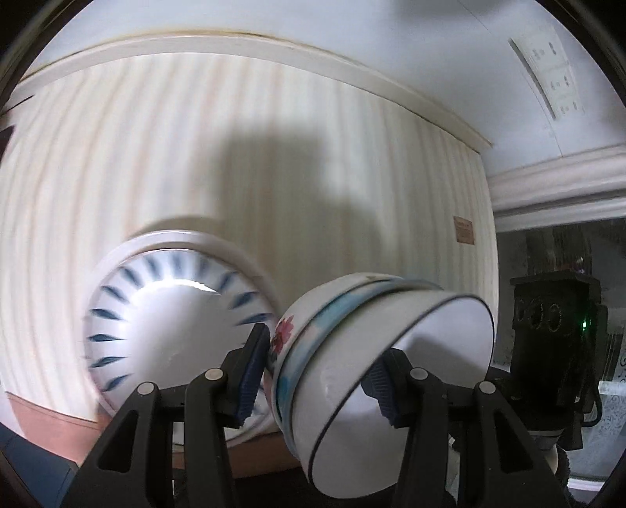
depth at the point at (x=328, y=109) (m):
0.27
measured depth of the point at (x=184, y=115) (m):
0.20
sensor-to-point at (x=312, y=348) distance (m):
0.08
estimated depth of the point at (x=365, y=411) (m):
0.13
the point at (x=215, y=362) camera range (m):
0.20
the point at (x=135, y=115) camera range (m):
0.17
